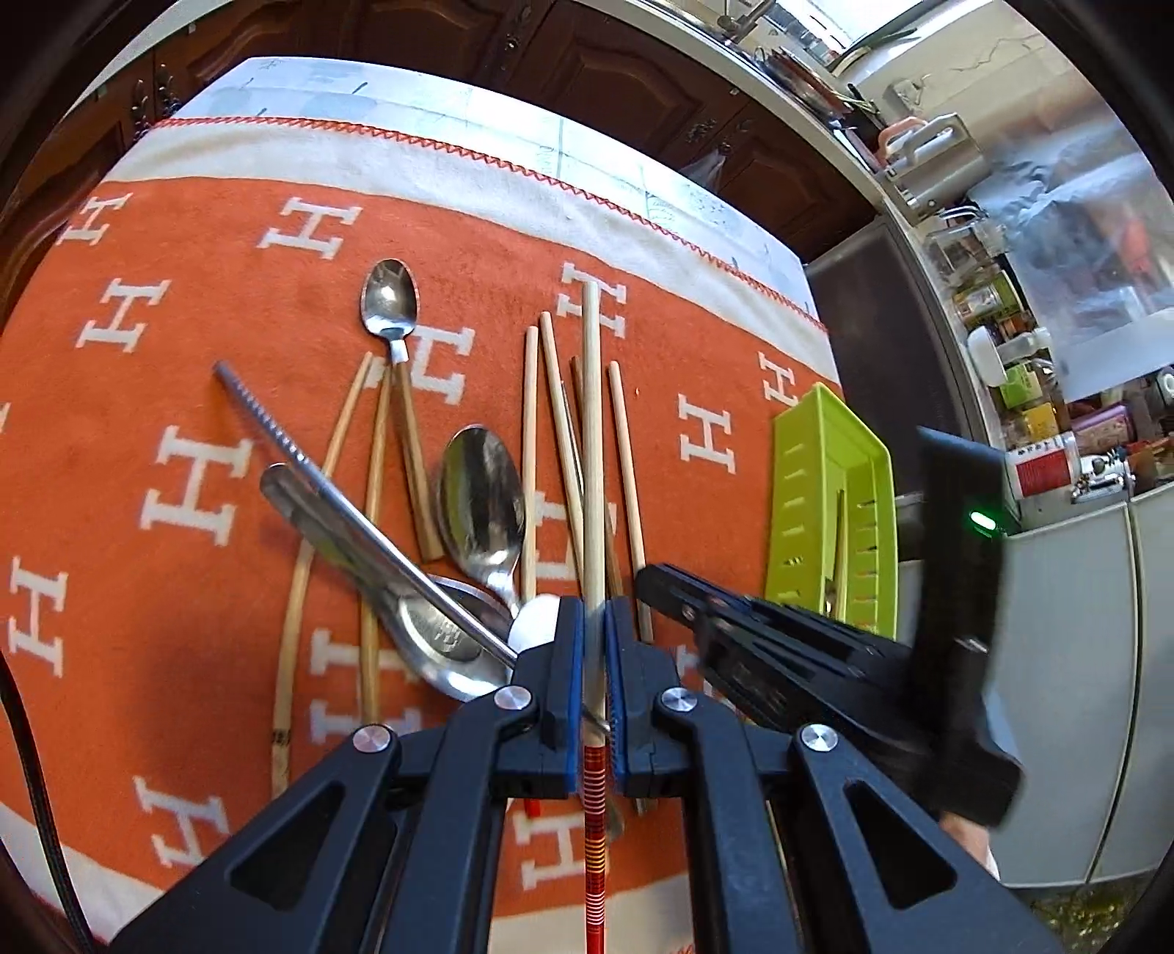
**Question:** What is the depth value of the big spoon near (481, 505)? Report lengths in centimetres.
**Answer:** 17.3 cm

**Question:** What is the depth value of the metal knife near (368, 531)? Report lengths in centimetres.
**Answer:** 14.3 cm

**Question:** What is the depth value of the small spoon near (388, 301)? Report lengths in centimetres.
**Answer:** 18.3 cm

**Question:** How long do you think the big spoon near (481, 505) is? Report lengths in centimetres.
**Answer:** 6.3 cm

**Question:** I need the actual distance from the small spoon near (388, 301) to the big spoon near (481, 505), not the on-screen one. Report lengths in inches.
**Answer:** 4.3 in

